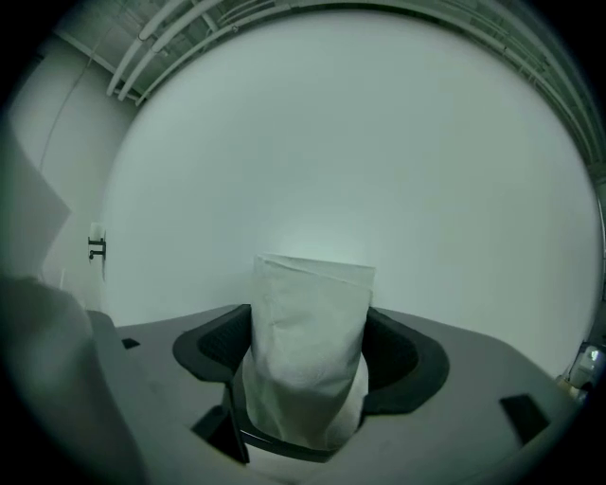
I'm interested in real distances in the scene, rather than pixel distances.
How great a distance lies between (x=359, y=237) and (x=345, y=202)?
38mm

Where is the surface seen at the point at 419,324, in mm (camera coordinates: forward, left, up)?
(49, -53, -38)

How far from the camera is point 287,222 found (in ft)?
0.485

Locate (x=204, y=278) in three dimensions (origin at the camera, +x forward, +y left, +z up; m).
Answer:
(0.162, 0.128, -0.048)

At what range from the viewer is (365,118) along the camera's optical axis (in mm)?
141

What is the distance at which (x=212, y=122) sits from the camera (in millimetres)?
194

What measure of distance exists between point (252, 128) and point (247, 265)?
19.9cm

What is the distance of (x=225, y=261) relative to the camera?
15.9 centimetres

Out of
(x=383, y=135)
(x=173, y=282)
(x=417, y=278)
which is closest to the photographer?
(x=417, y=278)

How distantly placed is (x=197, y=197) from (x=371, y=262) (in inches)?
9.43

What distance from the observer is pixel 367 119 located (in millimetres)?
140

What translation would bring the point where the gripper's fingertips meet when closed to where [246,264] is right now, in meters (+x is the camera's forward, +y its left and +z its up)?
(0.046, 0.057, 0.026)

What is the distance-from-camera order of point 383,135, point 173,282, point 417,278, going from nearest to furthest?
point 417,278 → point 383,135 → point 173,282

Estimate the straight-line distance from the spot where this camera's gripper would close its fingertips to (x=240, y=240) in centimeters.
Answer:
9.9

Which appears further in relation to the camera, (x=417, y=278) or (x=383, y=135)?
(x=383, y=135)

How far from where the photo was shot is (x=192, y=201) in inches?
6.94

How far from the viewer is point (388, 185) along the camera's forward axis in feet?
0.424

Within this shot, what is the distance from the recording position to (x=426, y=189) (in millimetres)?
120

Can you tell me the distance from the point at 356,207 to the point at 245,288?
5.75 inches

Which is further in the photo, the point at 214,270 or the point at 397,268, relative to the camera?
the point at 214,270

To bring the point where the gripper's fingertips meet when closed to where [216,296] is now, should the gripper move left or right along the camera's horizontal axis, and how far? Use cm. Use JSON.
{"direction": "left", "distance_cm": 10.2}

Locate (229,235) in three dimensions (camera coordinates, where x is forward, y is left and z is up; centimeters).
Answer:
(16.1, 8.9, 0.7)

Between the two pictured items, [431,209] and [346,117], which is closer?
[431,209]

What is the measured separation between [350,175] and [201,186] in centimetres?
20.5

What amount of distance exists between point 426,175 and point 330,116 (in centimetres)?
13.9

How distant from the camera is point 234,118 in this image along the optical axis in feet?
0.613

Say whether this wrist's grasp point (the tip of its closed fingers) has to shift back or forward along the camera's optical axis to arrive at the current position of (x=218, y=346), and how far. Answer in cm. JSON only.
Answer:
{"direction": "back", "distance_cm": 5.6}
